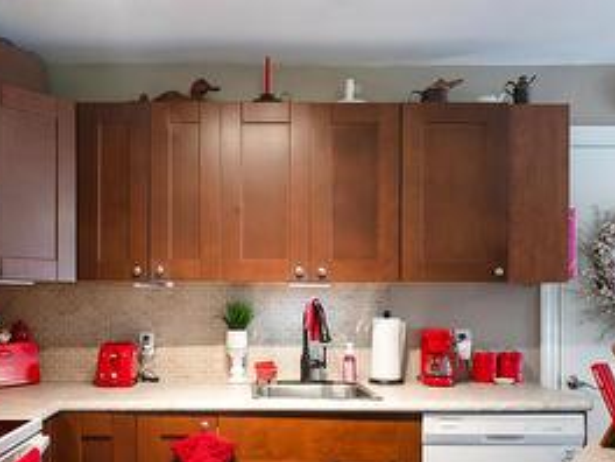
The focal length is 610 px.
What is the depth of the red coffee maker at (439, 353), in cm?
281.4
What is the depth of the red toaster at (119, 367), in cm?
276.0
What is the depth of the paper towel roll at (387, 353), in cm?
282.0
